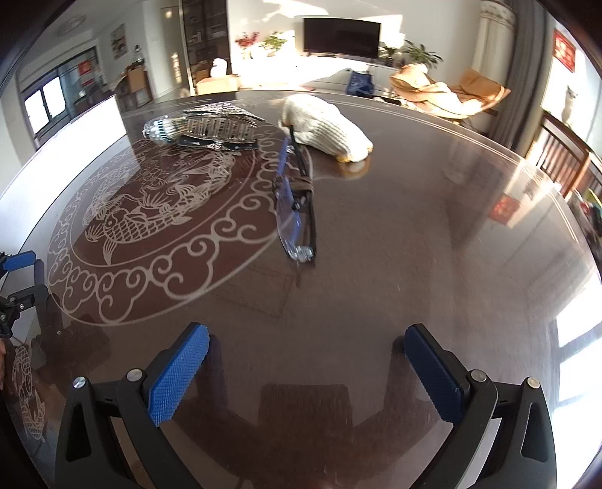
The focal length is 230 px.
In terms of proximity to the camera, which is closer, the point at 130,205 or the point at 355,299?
the point at 355,299

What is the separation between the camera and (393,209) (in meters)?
0.169

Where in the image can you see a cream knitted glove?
(325, 126)

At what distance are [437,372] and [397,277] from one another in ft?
0.230

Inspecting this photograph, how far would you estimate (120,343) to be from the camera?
10.3 centimetres

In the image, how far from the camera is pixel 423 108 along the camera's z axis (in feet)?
3.915

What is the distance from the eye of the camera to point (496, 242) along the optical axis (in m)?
0.152

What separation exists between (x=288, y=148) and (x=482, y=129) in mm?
2667

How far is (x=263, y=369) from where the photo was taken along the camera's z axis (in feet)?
0.336

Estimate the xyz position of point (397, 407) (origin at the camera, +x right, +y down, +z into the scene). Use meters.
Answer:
(0.046, 0.073, 0.089)

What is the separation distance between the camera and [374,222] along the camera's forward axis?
16.0 centimetres

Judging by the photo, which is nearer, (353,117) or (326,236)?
(326,236)

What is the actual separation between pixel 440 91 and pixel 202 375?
168.9cm

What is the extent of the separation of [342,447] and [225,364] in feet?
0.230

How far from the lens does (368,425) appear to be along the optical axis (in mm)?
85

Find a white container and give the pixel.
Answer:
(87, 124)

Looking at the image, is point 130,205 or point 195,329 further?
point 130,205

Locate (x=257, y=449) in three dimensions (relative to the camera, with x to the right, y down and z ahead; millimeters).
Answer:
(-22, 88, 78)

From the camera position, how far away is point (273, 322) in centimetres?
11.7
